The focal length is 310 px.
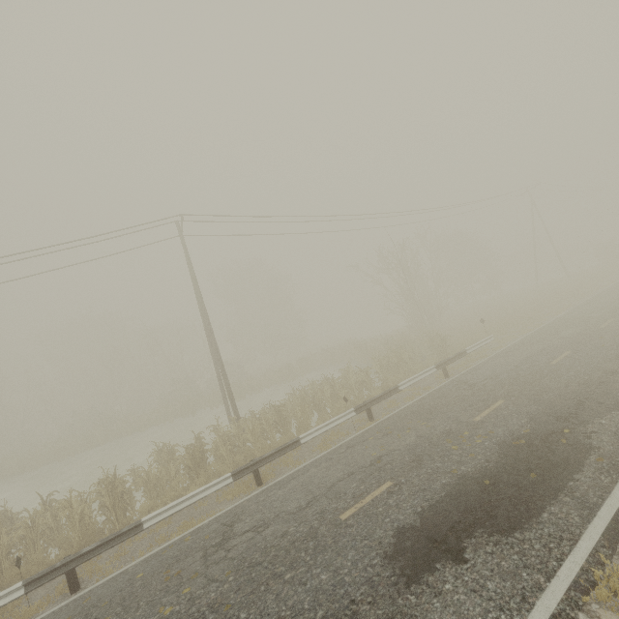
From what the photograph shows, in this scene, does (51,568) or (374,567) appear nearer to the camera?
(374,567)

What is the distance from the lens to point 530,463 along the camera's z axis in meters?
6.62

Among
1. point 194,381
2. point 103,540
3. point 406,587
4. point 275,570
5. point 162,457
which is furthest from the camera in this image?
point 194,381

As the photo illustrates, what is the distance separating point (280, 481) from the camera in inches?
380

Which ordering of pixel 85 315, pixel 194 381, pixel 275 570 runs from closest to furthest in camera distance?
1. pixel 275 570
2. pixel 194 381
3. pixel 85 315

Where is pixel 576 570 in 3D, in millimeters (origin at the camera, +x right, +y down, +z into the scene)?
(3696, 3602, 4277)

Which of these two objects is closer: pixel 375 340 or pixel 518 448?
pixel 518 448

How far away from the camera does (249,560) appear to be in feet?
21.0

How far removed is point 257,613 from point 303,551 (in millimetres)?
1292

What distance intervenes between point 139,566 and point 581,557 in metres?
9.08

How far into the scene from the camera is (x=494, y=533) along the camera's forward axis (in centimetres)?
520

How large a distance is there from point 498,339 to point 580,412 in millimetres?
12097

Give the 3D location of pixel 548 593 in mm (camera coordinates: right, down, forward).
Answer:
(3163, 3751, 4090)

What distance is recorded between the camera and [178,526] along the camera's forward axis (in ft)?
30.4

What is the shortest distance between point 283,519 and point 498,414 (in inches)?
265

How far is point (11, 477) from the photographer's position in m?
28.4

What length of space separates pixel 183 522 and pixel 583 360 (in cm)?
1446

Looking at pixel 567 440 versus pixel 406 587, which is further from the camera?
pixel 567 440

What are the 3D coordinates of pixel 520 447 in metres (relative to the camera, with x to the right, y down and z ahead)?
(4.96, 3.24, 7.27)

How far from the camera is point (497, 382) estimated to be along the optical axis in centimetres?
1168

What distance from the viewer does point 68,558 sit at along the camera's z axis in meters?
7.57
